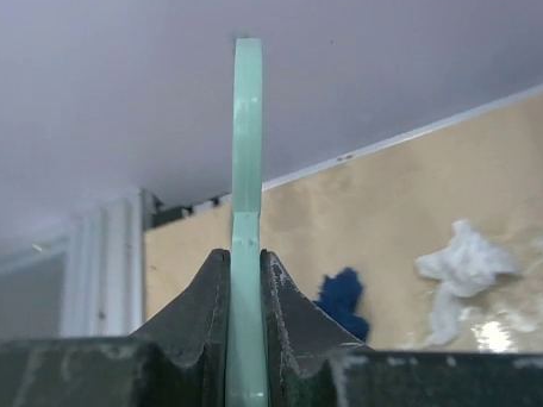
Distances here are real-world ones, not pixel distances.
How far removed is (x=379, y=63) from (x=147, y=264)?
27.8cm

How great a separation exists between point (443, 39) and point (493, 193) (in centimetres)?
12.7

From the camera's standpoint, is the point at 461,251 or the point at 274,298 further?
the point at 461,251

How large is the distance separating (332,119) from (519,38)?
0.16 m

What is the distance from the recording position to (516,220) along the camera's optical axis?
34.7 centimetres

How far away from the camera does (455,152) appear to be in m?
0.39

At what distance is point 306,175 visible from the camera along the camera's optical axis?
434 millimetres

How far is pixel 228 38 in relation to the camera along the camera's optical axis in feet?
1.14

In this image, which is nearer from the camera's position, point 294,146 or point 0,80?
point 0,80

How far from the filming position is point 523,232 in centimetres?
34.1

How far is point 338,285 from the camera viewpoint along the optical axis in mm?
344

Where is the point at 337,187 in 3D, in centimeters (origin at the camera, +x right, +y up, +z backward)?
(5.8, 1.4, -41.6)

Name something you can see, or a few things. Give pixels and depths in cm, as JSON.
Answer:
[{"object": "teal brush", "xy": [245, 150], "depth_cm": 13.8}, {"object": "whitish scrap", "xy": [461, 264], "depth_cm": 32.1}, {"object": "blue scrap", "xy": [343, 298], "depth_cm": 34.1}]

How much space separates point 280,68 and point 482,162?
0.18 meters

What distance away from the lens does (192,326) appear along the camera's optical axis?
0.09m

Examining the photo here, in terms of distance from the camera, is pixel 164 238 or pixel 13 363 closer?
pixel 13 363

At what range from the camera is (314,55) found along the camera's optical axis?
370 millimetres

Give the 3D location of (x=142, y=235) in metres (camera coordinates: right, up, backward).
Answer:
(-0.130, -0.032, -0.467)
